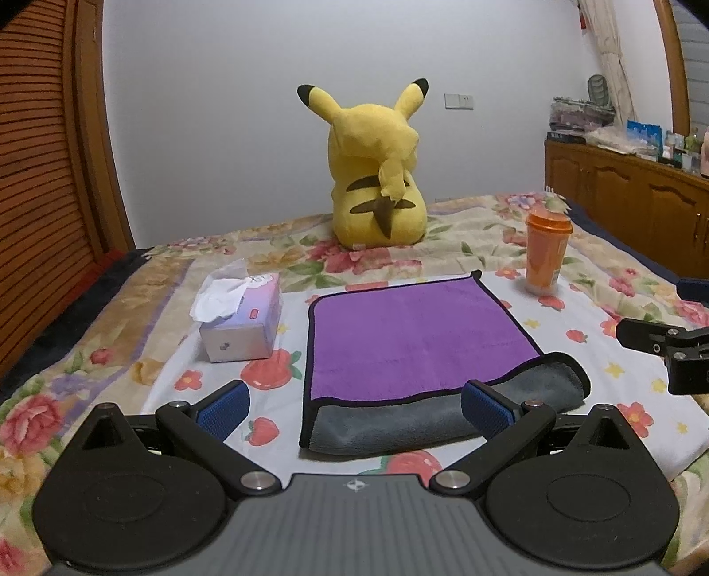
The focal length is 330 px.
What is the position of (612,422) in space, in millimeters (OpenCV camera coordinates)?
(76, 34, 72)

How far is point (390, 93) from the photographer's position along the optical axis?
56.84 inches

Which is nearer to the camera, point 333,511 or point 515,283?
point 333,511

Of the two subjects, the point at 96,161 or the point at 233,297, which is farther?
the point at 96,161

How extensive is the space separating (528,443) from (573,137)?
6.499 ft

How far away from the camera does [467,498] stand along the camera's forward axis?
5.6cm

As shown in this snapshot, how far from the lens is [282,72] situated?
132.3 cm

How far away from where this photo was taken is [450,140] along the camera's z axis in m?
1.600

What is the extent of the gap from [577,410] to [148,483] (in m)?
0.369

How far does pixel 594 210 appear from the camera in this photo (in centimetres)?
135.2

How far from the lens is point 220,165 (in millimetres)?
1523

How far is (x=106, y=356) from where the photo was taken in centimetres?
43.0

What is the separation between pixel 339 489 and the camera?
5.8cm

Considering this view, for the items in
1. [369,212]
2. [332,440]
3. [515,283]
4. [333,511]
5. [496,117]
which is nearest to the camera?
[333,511]

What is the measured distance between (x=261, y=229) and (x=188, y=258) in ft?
0.877

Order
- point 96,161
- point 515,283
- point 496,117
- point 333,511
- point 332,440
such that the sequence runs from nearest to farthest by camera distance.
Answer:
point 333,511, point 332,440, point 515,283, point 96,161, point 496,117

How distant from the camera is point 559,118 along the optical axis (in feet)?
4.739

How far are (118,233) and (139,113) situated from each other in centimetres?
69.2

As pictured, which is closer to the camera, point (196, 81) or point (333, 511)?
point (333, 511)

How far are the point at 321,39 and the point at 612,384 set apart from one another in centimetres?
180.2

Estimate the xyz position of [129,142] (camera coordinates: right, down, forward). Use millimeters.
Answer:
(-1286, -927, 1342)

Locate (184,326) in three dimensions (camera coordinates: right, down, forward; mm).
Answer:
(-306, 34, 522)

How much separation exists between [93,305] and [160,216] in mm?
1302
